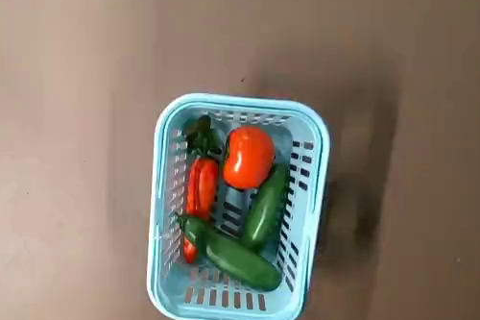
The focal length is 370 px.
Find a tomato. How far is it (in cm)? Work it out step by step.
Location: (248, 157)
Opposite edges: (243, 190), (256, 127)
Span in pixels = sqrt((256 - 243)^2 + (190 - 127)^2) = 64 px
True span: about 8.8 cm
Distance from the camera = focal length * true span / span in pixels = 370 * 8.8 / 64 = 50.9 cm
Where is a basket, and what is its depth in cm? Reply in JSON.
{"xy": [164, 277], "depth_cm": 49.6}
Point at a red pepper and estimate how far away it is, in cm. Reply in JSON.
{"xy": [201, 191], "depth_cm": 54.7}
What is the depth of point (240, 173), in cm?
50.1
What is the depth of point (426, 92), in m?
0.54
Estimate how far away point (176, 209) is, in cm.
52.6
